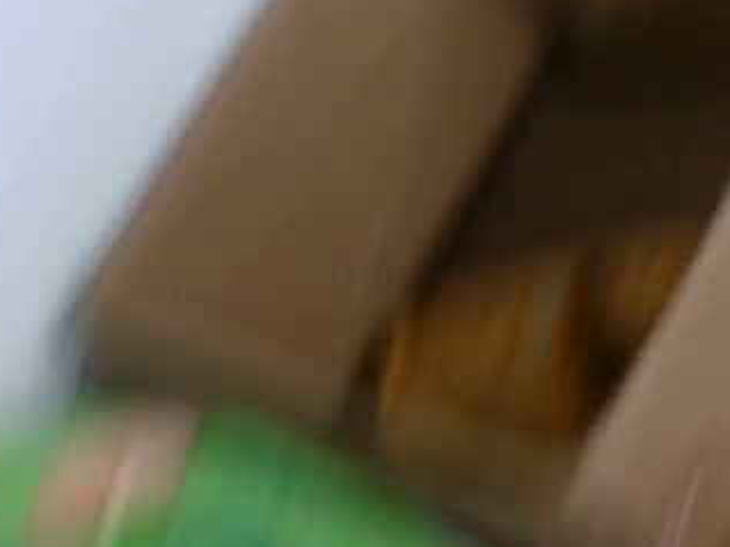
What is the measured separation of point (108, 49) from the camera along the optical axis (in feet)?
1.398

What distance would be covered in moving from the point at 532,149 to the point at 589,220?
47 mm

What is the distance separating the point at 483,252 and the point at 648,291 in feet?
0.339

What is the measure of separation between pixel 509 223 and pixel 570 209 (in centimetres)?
2.7

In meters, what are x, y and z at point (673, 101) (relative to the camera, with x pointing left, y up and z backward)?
(-0.132, 0.074, -0.594)

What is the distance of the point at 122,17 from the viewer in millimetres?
430

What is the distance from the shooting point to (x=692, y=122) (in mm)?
586

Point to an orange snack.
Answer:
(516, 335)

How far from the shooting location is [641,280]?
50.8cm

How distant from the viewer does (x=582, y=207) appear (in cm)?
58.4

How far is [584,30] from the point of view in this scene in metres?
0.609

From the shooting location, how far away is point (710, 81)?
23.38 inches

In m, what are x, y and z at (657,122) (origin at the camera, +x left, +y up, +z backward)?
(-0.125, 0.064, -0.591)

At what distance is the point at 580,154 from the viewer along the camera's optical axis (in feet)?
1.959
